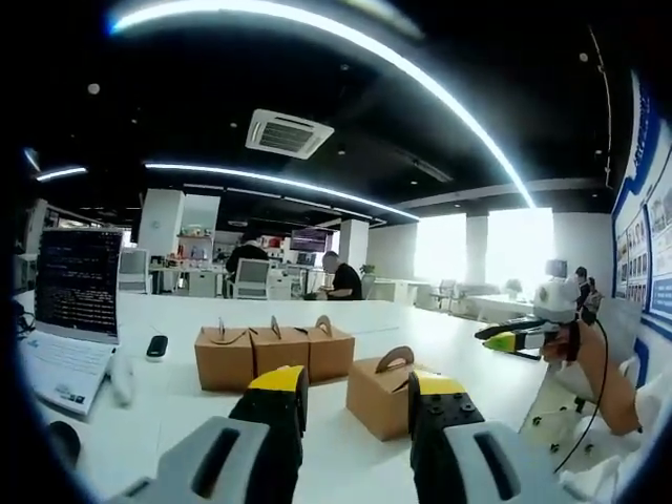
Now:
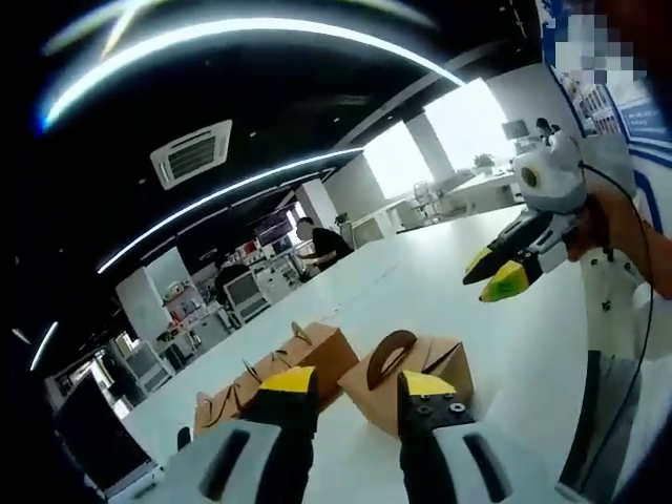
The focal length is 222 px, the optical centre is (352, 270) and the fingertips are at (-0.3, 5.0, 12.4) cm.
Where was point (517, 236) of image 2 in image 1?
[518, 324]
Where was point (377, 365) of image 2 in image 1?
[387, 361]
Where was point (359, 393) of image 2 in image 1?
[366, 374]
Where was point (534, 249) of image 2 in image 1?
[526, 331]
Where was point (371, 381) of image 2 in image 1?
[379, 369]
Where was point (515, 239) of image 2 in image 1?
[516, 325]
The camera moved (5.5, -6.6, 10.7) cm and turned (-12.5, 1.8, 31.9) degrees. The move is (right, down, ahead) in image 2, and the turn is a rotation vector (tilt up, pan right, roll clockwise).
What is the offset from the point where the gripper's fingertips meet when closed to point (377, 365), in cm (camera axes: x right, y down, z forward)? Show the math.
In image 1: (387, 361)
Lens distortion: small
Without the rotation = (387, 361) rotated by (12.5, -1.8, -31.9) degrees = (406, 282)
Disparity in y = 282 - 365 = -83 px
Pixels from centre = 282 - 270 = 12 px
Depth = (focal length * move down - pixels from centre * move ahead) / disparity = (222 * (-6.6) - 12 * 10.7) / (-83) = (-1465.2 - 128.4) / (-83) = -1593.6 / (-83) = 19.2 cm
Right of the camera ≈ 2.3 cm
Down from the camera ≈ 8.9 cm
Offset = (right, down, depth) - fingertips = (2.3, 8.9, 19.2) - (-0.3, 5.0, 12.4) = (2.6, 3.9, 6.8) cm
Is that point where the fingertips would close? no
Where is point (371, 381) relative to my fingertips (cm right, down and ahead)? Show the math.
In image 1: (379, 369)
Lens distortion: small
Without the rotation = (379, 369) rotated by (12.5, -1.8, -31.9) degrees = (403, 292)
Disparity in y = 292 - 381 = -89 px
Pixels from centre = 292 - 270 = 22 px
Depth = (focal length * move down - pixels from centre * move ahead) / disparity = (222 * (-6.6) - 22 * 10.7) / (-89) = (-1465.2 - 235.4) / (-89) = -1700.6 / (-89) = 19.1 cm
Right of the camera ≈ 1.8 cm
Down from the camera ≈ 10.5 cm
Offset = (right, down, depth) - fingertips = (1.8, 10.5, 19.1) - (-0.3, 5.0, 12.4) = (2.1, 5.5, 6.7) cm
Is that point where the fingertips would close? no
